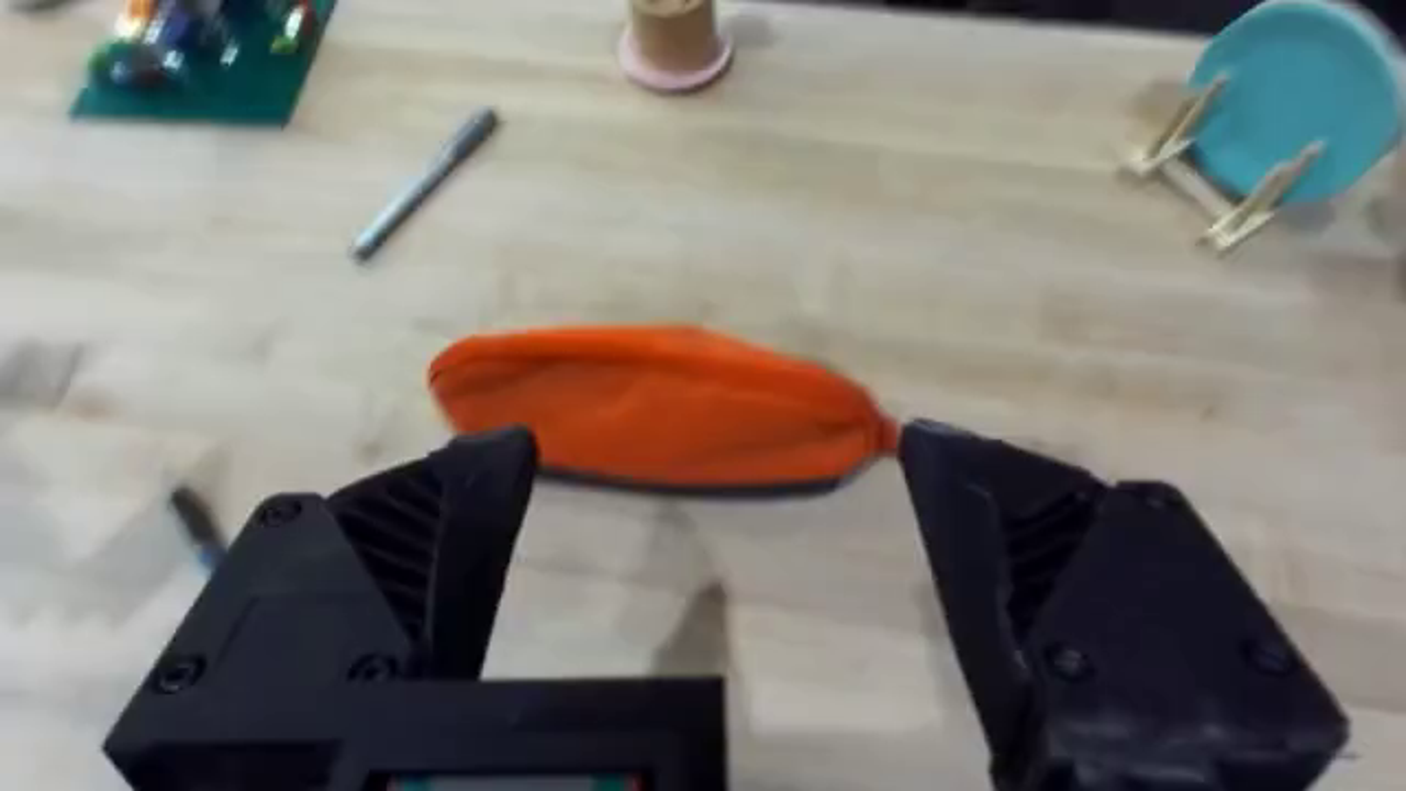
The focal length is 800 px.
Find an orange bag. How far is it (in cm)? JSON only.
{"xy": [662, 407], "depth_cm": 38.6}
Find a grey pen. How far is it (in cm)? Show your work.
Position in the image: (471, 135)
Edge pixels: (353, 257), (494, 111)
Apparent size = sqrt((494 - 353)**2 + (257 - 111)**2) = 203 px
True size ~ 13.9 cm
Depth = focal length * true size / apparent size = 800 * 13.9 / 203 = 54.8 cm
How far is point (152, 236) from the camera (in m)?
0.53
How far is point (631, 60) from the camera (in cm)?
57.2
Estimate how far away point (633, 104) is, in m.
0.57
